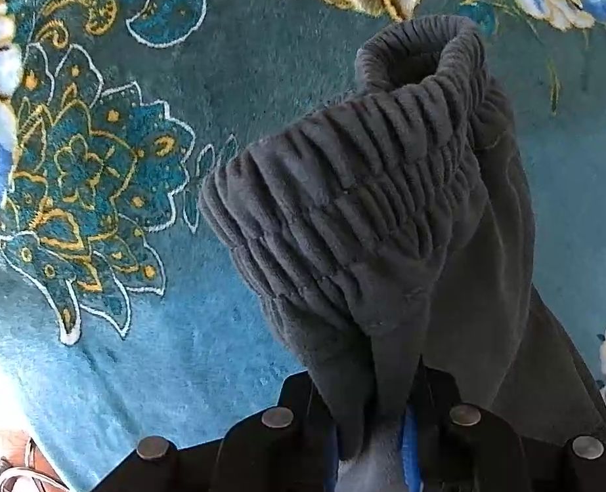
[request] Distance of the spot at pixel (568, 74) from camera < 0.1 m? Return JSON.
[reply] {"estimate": false}
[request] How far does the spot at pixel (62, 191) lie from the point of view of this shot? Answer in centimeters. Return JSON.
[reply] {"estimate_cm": 20.2}
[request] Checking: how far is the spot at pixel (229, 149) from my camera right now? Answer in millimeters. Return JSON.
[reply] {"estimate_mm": 217}
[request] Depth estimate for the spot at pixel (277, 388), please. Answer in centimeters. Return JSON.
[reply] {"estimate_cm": 23.7}
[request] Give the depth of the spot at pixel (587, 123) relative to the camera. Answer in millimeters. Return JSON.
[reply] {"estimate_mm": 254}
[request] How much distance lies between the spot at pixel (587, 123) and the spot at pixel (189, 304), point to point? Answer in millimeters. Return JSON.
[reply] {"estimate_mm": 321}
